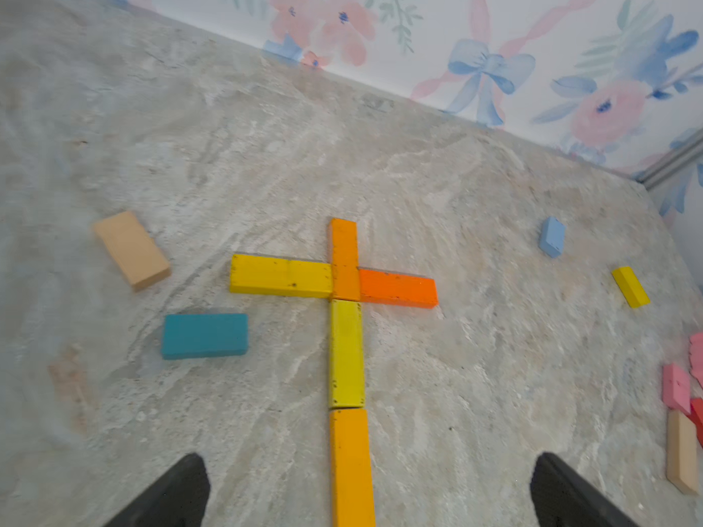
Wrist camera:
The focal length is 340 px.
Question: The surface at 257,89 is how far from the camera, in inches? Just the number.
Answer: 16.8

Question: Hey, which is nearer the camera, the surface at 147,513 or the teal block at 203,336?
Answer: surface at 147,513

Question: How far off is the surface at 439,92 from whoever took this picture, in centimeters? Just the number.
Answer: 55.3

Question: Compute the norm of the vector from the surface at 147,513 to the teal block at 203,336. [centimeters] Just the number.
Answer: 20.6

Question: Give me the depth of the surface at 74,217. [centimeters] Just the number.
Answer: 29.0

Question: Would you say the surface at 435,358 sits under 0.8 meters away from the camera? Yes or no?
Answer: yes

